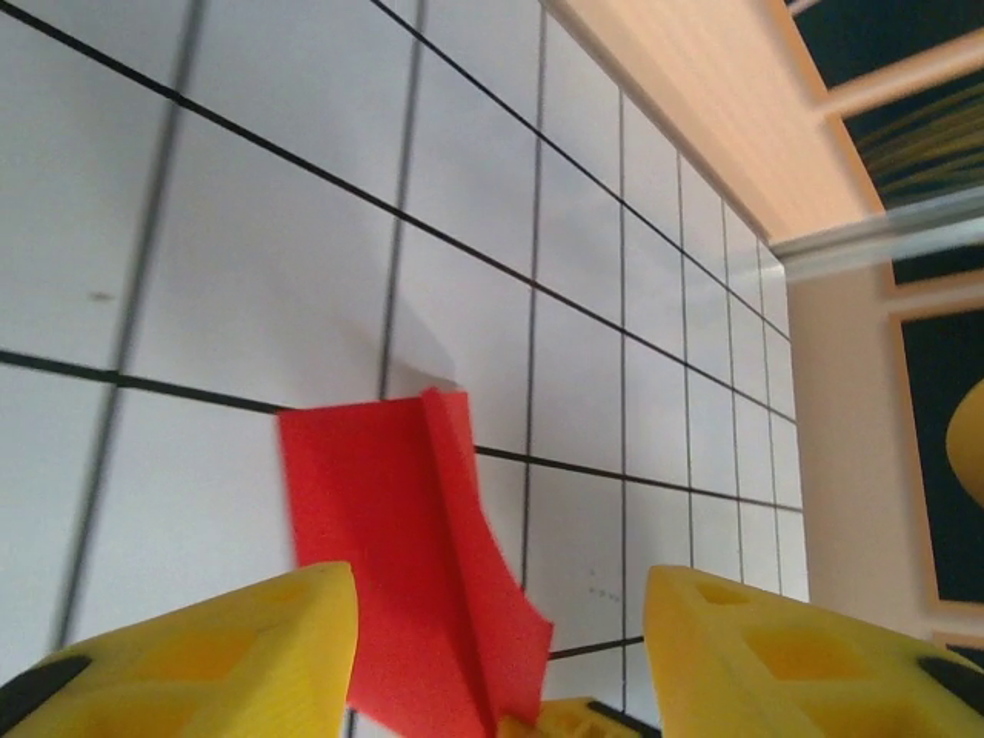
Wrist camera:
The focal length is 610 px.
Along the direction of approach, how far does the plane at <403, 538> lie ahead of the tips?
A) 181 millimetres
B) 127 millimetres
B
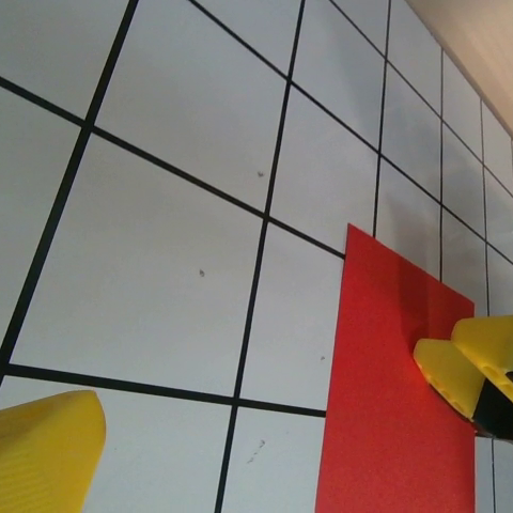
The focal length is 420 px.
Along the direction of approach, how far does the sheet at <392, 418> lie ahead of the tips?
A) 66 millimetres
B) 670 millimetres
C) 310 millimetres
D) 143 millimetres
D
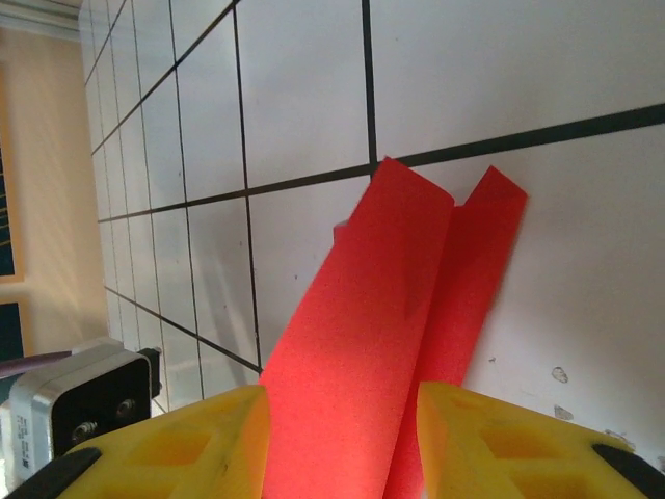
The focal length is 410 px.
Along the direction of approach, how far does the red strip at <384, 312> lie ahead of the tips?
23 millimetres
